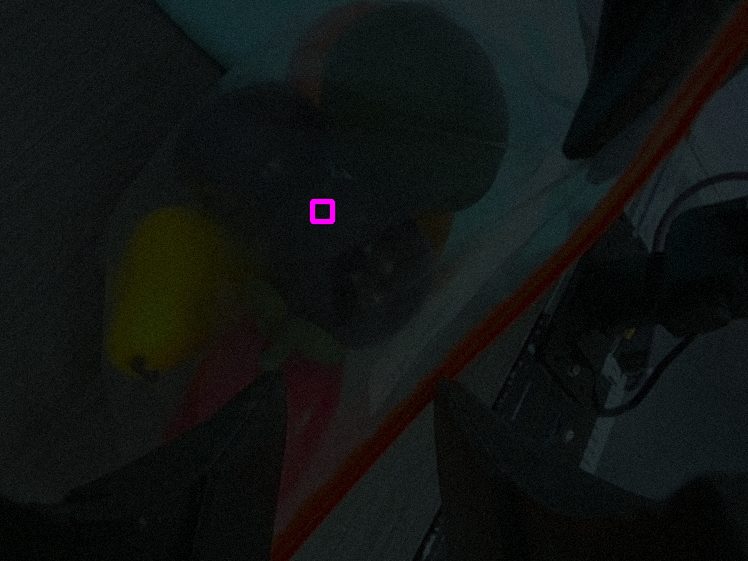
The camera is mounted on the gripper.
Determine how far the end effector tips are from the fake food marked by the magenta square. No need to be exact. 8 cm
